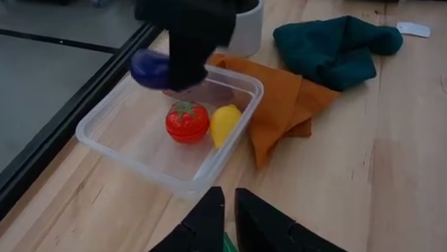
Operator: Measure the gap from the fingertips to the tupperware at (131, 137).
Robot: ~0.307 metres.
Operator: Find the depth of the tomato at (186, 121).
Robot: ~0.334 metres.
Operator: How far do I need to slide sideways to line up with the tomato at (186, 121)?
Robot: Left by 0.030 metres.
